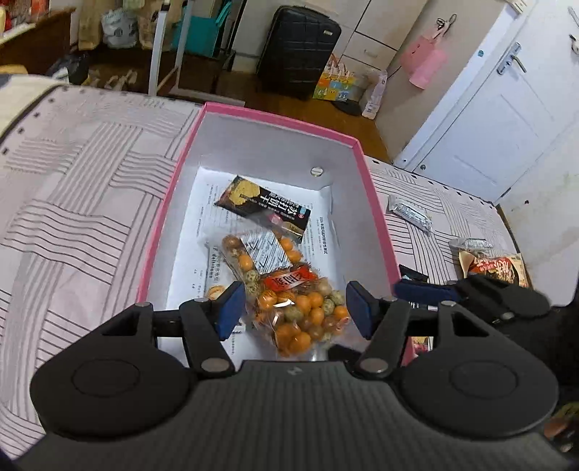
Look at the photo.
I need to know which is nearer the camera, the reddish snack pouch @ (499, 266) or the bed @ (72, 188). The bed
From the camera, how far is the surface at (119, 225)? About 10.4 inches
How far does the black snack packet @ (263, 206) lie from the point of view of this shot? About 13.6 inches
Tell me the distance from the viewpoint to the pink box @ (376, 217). About 10.9 inches
